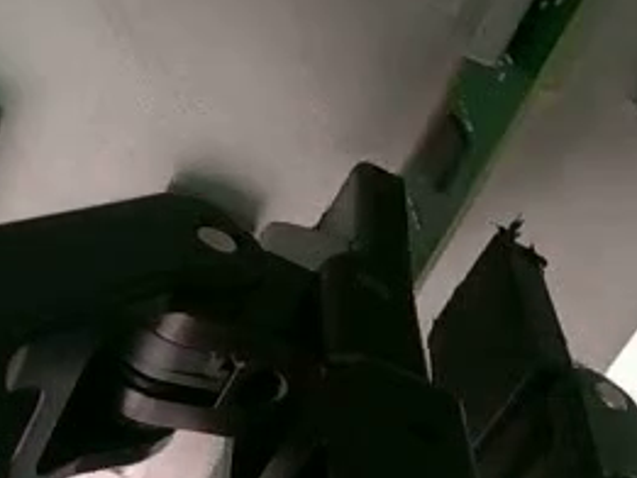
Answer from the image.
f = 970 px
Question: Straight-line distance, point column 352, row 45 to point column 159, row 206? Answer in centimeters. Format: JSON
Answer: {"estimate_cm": 5.9}

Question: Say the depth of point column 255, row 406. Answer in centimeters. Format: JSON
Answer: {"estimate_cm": 10.9}

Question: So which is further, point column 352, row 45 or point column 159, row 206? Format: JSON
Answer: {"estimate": "point column 352, row 45"}

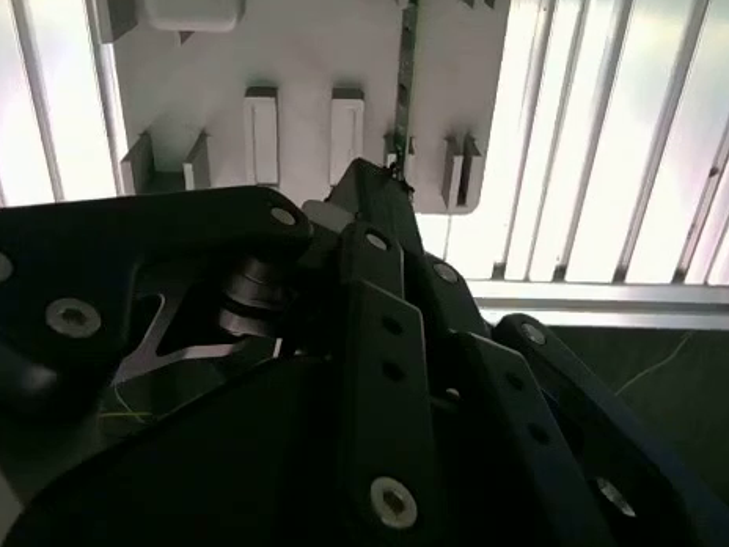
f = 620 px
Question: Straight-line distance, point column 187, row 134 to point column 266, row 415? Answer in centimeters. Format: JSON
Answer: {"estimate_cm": 29.9}

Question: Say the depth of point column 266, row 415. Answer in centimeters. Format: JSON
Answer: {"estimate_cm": 7.7}

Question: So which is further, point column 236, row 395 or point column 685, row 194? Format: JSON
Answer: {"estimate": "point column 685, row 194"}

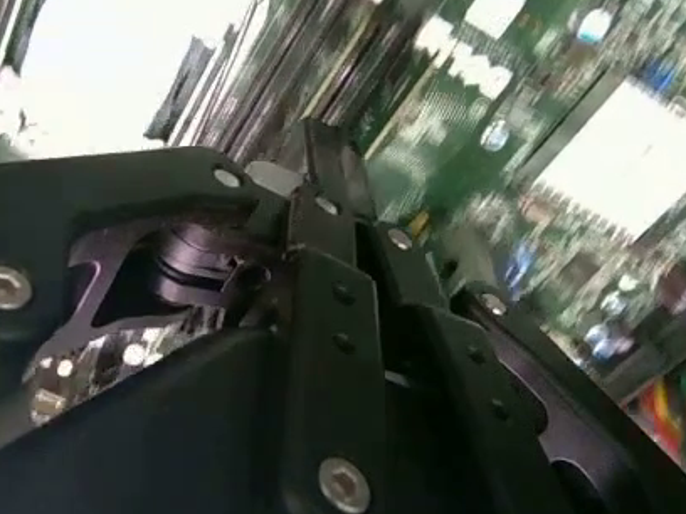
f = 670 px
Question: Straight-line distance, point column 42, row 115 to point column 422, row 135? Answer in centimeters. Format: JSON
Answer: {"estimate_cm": 12.4}

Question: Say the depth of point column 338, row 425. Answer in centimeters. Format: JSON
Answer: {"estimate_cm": 7.2}

